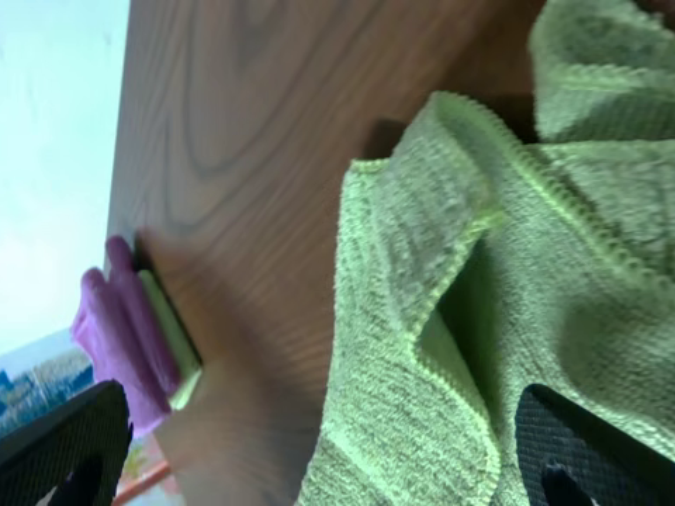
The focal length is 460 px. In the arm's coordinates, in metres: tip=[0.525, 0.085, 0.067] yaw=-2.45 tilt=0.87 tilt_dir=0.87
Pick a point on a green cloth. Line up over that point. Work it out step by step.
Green cloth: at (601, 302)
Spot straight below the gripper: (478, 303)
Error right in the image ≈ 0.028 m
Error up in the image ≈ 0.020 m
Image right, in the arm's axes = (cos(yaw), sin(yaw)) = (cos(-2.45), sin(-2.45)) = (-0.770, -0.638)
Image up, in the arm's axes = (-sin(yaw), cos(yaw)) = (0.638, -0.770)
Move = error right * image right + error up * image up = 0.028 * (-0.770, -0.638) + 0.020 * (0.638, -0.770) = (-0.009, -0.033) m
New position = tip + move = (0.525, 0.085) + (-0.009, -0.033) = (0.516, 0.052) m
Distance to move = sqrt((-0.009)^2 + (-0.033)^2) = 0.034 m
Already lined up (within 0.02 m)? 0.034 >= 0.02, so no
